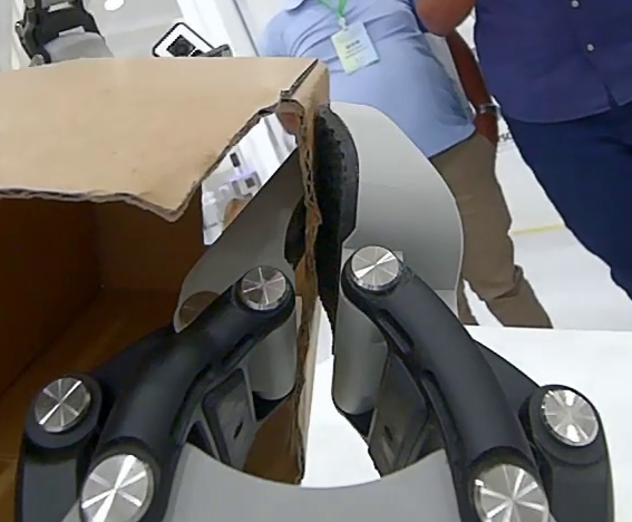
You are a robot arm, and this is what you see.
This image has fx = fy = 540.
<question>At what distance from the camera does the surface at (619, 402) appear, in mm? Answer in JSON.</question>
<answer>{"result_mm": 420}</answer>
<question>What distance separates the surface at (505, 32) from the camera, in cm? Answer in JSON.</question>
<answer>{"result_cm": 102.5}</answer>
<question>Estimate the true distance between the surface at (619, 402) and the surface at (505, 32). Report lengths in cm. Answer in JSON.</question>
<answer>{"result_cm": 84.4}</answer>
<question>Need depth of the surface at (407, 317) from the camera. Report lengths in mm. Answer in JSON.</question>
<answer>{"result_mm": 81}</answer>
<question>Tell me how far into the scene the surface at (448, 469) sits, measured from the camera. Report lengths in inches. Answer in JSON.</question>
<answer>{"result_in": 2.7}</answer>
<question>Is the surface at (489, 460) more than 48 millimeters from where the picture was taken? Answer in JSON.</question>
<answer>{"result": true}</answer>
